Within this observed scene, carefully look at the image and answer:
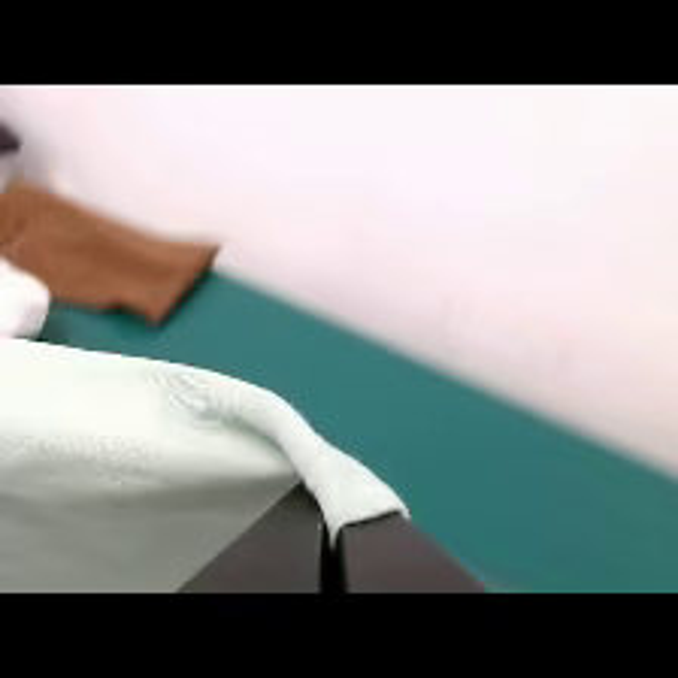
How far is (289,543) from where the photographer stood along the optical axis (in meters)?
0.123

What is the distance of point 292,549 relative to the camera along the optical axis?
121 mm

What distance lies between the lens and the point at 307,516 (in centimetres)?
13.6
